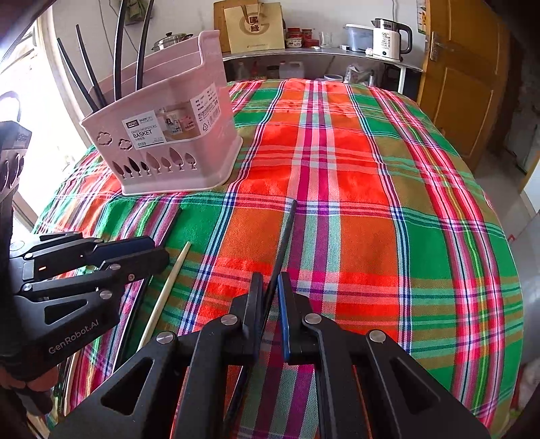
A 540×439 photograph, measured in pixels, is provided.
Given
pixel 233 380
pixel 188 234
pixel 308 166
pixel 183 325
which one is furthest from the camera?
pixel 308 166

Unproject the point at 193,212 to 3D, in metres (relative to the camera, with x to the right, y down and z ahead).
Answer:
(-0.065, -0.012, 0.170)

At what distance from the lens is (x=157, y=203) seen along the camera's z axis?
181mm

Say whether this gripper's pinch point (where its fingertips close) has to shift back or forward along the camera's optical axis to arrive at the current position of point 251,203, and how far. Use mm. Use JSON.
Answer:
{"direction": "forward", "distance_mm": 38}

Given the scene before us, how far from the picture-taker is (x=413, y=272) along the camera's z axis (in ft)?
0.374

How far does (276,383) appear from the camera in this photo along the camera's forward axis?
0.091 meters

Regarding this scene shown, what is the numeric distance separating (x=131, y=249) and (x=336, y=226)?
149mm

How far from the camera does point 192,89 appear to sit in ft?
0.386

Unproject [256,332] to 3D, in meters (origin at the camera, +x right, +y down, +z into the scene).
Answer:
(-0.005, 0.040, 0.071)

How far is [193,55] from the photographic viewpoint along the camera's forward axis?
0.120m

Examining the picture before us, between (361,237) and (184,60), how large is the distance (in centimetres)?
20.2

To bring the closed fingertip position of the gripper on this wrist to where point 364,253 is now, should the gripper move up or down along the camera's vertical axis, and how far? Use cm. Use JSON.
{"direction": "up", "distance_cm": 1.9}

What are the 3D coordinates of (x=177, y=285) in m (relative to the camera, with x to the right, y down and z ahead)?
(-0.064, 0.041, 0.132)

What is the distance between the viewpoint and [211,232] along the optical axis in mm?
155

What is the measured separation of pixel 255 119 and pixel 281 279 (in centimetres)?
23.7

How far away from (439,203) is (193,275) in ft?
0.714

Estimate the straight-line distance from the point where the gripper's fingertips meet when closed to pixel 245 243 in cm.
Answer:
3.4

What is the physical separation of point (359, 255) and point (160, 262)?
0.133 m

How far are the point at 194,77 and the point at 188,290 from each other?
150 mm

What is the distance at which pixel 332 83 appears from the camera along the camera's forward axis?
0.347m

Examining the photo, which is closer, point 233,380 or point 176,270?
point 233,380

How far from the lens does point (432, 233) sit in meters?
0.128

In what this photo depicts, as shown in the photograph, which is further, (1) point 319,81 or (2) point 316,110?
(1) point 319,81

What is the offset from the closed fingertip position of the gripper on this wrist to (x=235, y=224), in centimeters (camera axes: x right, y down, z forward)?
(-2.6, -3.9, 2.8)

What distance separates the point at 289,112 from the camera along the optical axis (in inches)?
10.56

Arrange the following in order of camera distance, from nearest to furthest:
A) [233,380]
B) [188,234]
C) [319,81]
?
[233,380]
[188,234]
[319,81]

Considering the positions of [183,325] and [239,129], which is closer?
[183,325]
